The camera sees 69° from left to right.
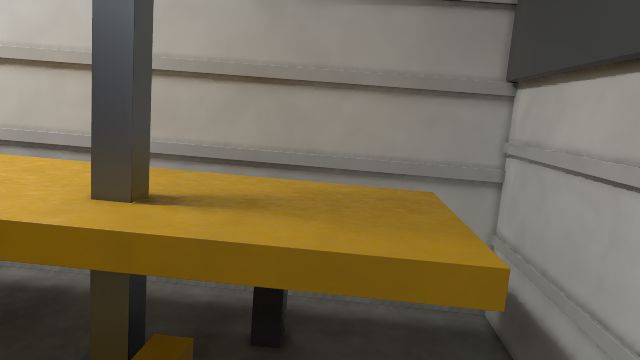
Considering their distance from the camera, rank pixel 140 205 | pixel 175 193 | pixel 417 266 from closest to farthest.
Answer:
pixel 417 266 < pixel 140 205 < pixel 175 193

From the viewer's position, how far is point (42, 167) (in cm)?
183.8

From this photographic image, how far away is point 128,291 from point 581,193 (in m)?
1.435

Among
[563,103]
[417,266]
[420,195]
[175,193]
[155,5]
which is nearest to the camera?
[417,266]

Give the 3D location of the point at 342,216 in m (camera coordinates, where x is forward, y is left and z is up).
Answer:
(1.388, -0.067, -0.108)

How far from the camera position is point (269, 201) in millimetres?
1524

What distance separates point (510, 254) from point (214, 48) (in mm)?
1665

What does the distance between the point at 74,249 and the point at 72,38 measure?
1.650 metres

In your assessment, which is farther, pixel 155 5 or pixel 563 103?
pixel 155 5

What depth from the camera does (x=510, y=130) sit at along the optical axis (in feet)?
7.292

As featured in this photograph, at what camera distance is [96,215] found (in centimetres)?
117.8

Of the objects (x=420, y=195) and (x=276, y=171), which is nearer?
(x=420, y=195)

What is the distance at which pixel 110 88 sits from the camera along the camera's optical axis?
1.302m

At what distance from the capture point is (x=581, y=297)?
4.727ft

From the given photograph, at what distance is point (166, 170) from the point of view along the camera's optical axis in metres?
2.012

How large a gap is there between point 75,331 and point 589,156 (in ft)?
6.557

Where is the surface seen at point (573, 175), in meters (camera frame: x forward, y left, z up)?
(1.561, -0.845, 0.015)

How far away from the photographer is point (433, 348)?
1.981 m

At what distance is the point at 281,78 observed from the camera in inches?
88.71

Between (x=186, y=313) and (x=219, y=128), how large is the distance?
89.2cm

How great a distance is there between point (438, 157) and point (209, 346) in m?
1.338

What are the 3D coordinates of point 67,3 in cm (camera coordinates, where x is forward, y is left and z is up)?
(229.7, 123.8, 86.6)

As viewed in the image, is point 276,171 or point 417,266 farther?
point 276,171
